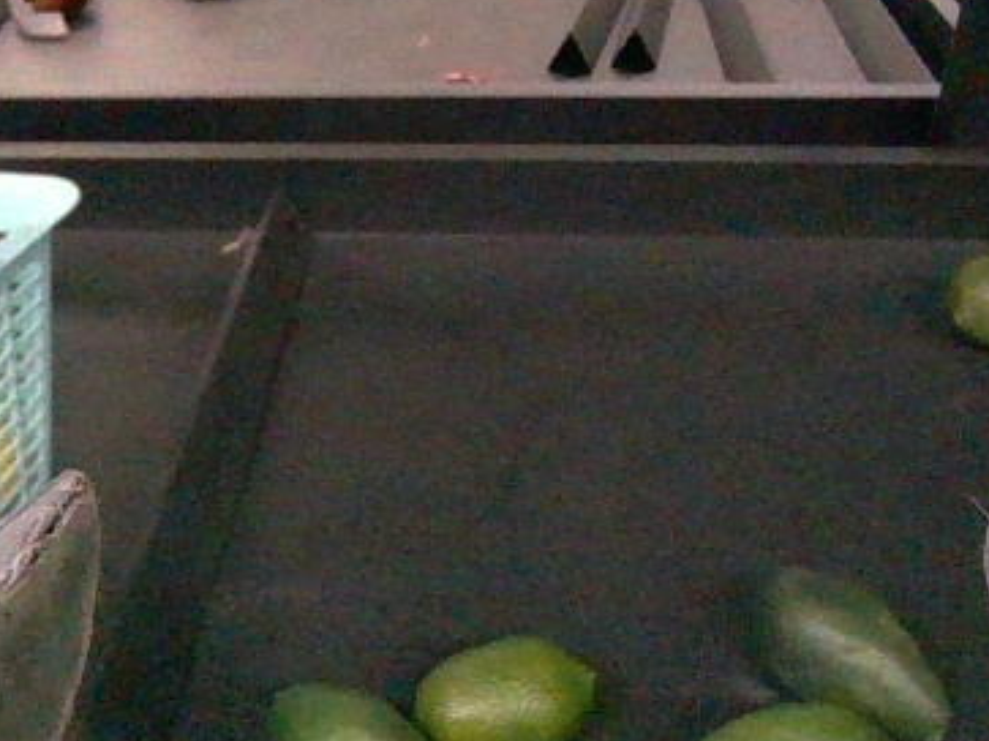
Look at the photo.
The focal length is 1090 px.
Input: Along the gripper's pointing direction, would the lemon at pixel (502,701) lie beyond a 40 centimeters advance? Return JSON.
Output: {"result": false}
